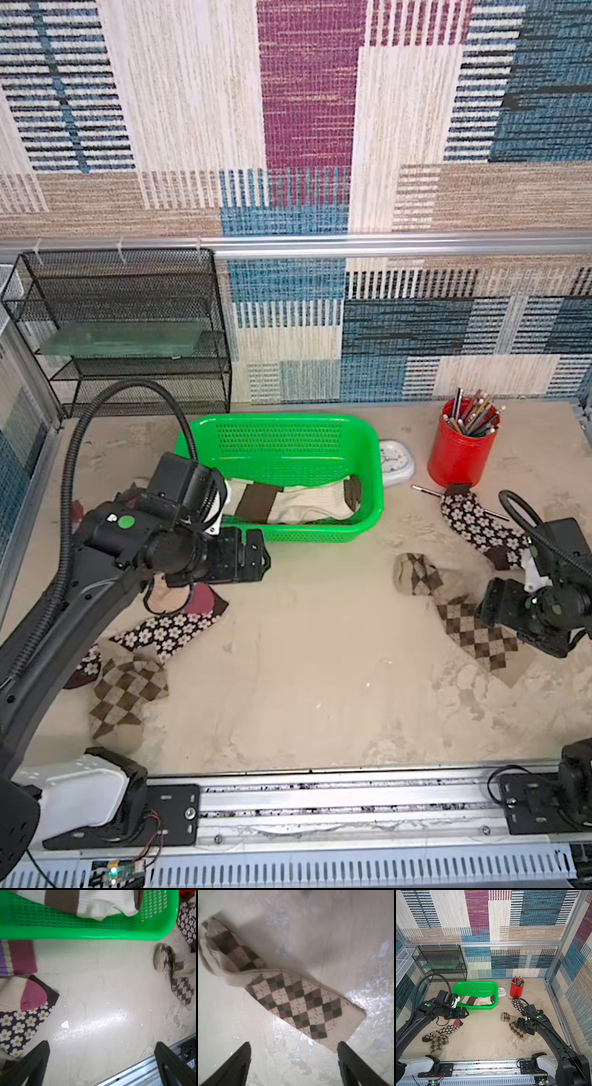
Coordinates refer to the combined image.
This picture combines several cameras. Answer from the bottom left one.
i need the depth for the maroon-toed sock seen at (4,993)
Answer: Approximately 19.0 cm
does the tool need to go right to center on the green basket seen at (89,935)
Answer: No
How far must the arm move sideways so the gripper is aligned with the cream-and-brown socks seen at (89,904)?
Answer: 3.3 cm to the left
